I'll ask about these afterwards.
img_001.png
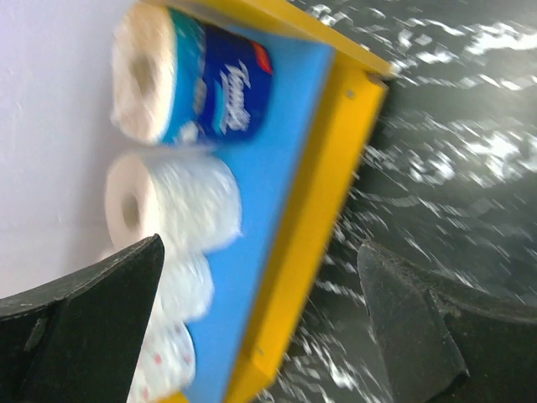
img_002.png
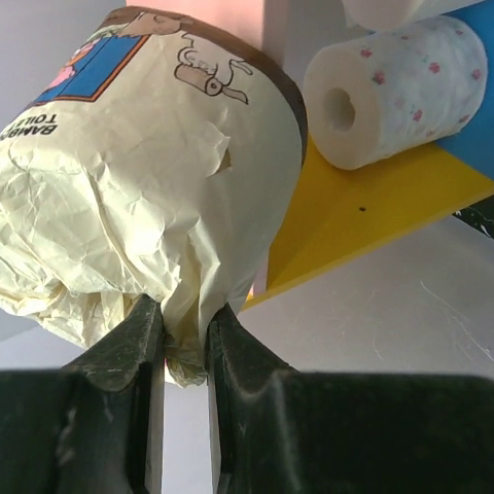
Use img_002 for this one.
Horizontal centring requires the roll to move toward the left.
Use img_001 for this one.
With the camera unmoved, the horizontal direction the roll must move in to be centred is right.
